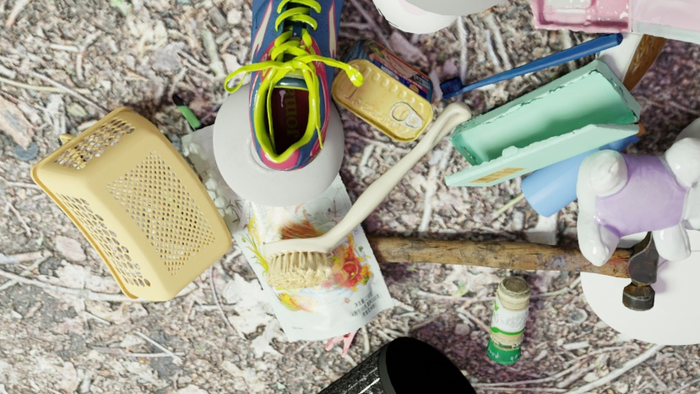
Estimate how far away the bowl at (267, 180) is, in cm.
77.0
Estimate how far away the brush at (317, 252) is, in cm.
78.5
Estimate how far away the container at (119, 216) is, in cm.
83.1
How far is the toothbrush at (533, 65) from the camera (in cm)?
71.0
